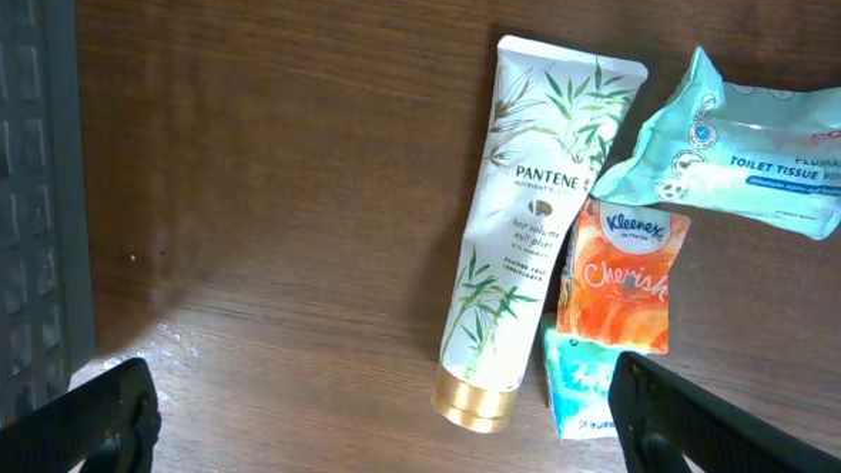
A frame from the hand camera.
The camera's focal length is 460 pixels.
How far forward along the tool axis does the orange tissue pack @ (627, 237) sit relative to the gripper's fingertips?
[A] 6.6 cm [B] 14.0 cm
B

Starting from the current fingertip position, how should the arm move in the gripper frame to reach the thin green packet?
[A] 16.2 cm right, 0.9 cm up, 13.3 cm forward [B] 16.2 cm left, 0.9 cm up, 13.3 cm forward
A

Tell me how to nudge the arm so it's aiming right at the Pantene tube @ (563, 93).
[A] 9.1 cm right, 2.6 cm down [B] 9.1 cm left, 2.6 cm down [C] 9.1 cm left, 2.6 cm up [D] 9.1 cm right, 2.6 cm up
D

Does the orange tissue pack appear on the left or right relative to the tool tip?
[A] right [B] left
A

Tool tip moves 40 cm along its heading. Still short of the Pantene tube afterwards?
[A] No [B] Yes
A

